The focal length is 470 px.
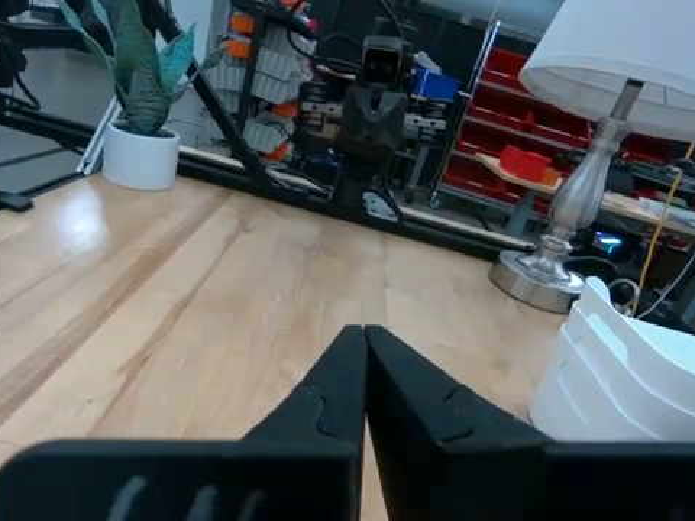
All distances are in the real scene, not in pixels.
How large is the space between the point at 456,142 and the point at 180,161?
3.356m

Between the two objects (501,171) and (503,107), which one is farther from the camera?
(503,107)

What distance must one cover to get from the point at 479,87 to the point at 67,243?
373.8 cm

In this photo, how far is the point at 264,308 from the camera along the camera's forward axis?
43.1 cm

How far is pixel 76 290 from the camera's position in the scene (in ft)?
1.223

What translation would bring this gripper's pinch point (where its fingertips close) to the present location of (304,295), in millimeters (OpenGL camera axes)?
(-47, -17, -367)

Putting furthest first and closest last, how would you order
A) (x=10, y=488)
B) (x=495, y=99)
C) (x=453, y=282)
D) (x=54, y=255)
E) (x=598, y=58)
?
(x=495, y=99) > (x=453, y=282) > (x=598, y=58) > (x=54, y=255) > (x=10, y=488)

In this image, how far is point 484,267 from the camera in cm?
71.3

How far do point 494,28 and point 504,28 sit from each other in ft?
0.256

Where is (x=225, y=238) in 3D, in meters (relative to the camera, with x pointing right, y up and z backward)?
(-0.145, 0.026, -0.548)

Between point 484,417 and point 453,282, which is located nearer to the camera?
point 484,417

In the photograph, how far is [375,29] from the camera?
57.8 cm

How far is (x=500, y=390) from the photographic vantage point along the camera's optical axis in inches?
16.68

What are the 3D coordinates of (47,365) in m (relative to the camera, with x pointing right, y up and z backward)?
(-0.195, -0.068, -0.291)

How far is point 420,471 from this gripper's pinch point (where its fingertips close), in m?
0.045

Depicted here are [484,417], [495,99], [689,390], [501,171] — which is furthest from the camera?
[495,99]

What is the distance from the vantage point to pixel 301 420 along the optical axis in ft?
0.206

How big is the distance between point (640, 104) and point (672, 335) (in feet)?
1.073

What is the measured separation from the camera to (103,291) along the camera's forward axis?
38.1cm

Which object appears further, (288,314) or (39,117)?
(39,117)

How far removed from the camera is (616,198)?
248.2 cm

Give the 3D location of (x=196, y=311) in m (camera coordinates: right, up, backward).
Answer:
(-0.130, -0.044, -0.394)

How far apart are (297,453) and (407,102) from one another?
561mm

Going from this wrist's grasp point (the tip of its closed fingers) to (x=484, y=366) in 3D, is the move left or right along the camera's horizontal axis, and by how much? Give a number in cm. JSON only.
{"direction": "right", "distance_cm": 12.4}

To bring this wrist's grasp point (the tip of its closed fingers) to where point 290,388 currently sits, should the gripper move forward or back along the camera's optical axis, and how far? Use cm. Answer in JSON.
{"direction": "forward", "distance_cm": 23.3}

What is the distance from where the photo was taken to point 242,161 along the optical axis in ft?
2.382

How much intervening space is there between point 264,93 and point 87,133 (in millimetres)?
2190
